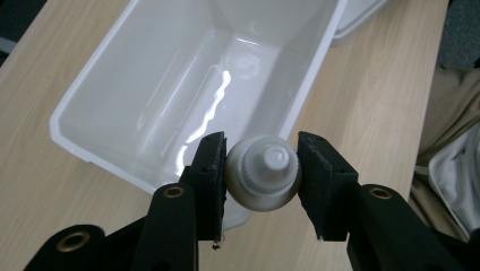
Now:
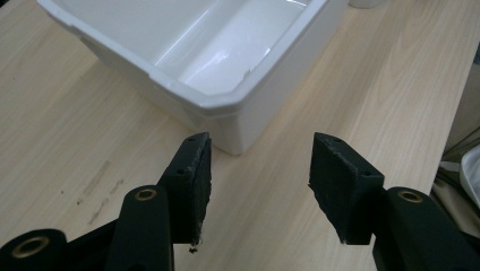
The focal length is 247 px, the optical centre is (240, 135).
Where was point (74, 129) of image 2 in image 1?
[93, 204]
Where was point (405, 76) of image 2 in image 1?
[375, 111]
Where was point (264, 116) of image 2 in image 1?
hidden
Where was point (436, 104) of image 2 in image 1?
[403, 134]
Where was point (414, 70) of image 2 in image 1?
[382, 104]
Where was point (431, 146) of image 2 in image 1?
[403, 173]
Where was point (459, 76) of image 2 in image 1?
[419, 105]
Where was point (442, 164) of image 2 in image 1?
[415, 168]
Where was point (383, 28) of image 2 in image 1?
[351, 66]
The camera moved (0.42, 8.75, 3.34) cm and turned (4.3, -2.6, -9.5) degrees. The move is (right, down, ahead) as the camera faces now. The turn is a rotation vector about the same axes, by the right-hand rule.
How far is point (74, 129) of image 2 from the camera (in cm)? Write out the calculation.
In image 1: (93, 204)
Lens distortion: small
With the camera's turn undone = (93, 204) rotated by (-4.3, 2.6, 9.5) degrees = (94, 198)
Parallax in y = 198 − 129 = 69 px
Pixels from centre = 198 − 135 = 63 px
Depth = (focal length × move down − pixels from centre × move ahead) / parallax = (247 × 8.75 − 63 × 3.34) / 69 = (2161.25 − 210.42) / 69 = 1950.83 / 69 = 28.3 cm
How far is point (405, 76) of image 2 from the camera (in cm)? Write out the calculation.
In image 1: (375, 111)
Lens distortion: small
With the camera's turn undone = (375, 111) rotated by (-4.3, 2.6, 9.5) degrees = (390, 153)
Parallax in y = 153 − 76 = 77 px
Pixels from centre = 153 − 135 = 18 px
Depth = (focal length × move down − pixels from centre × move ahead) / parallax = (247 × 8.75 − 18 × 3.34) / 77 = (2161.25 − 60.12) / 77 = 2101.13 / 77 = 27.3 cm
